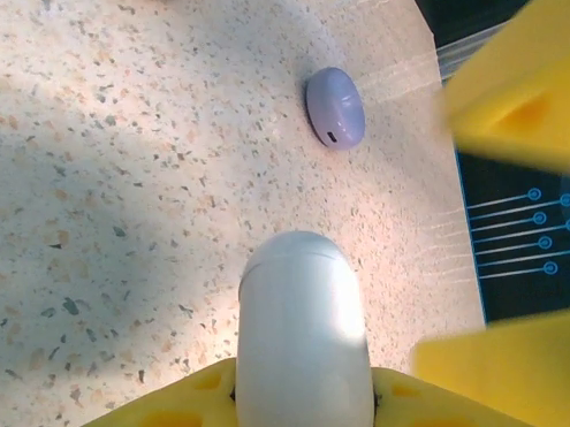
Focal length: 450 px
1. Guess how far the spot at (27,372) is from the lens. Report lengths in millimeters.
104 millimeters
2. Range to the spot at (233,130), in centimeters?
19.4 centimeters
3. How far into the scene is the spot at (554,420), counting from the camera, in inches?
4.2 inches
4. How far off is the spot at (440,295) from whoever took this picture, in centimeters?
41.9 centimeters
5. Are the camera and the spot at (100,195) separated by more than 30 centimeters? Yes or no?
No
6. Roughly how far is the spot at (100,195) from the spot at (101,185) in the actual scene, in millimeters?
3 millimeters
